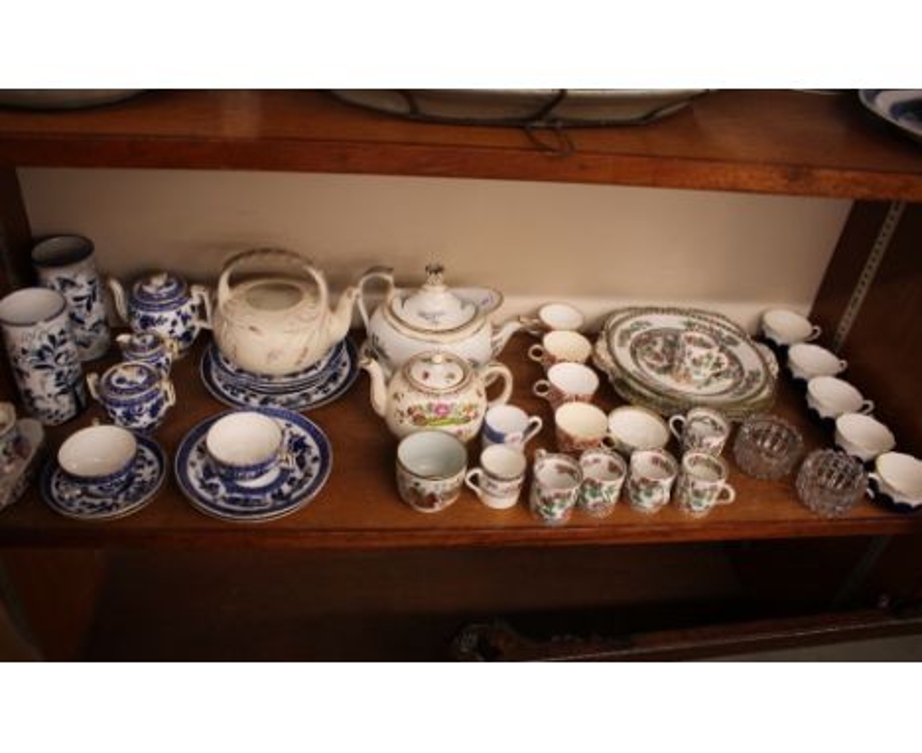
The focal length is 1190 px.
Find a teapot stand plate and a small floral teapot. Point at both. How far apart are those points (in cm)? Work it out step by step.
Teapot stand plate: pixel (284, 401), depth ≈ 157.3 cm
Small floral teapot: pixel (436, 393), depth ≈ 146.8 cm
Difference across the image ≈ 20.3 cm
Depth difference = 157.3 − 146.8 = 10.5 cm
Total distance = √(difference across the image² + depth difference²) = √(20.3² + 10.5²) = 22.9 cm
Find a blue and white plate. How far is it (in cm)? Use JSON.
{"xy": [268, 493], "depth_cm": 145.3}
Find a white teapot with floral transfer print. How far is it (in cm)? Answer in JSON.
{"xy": [432, 320], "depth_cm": 151.2}
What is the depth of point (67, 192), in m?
1.548
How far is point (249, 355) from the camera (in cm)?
152.5
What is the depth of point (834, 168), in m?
1.303
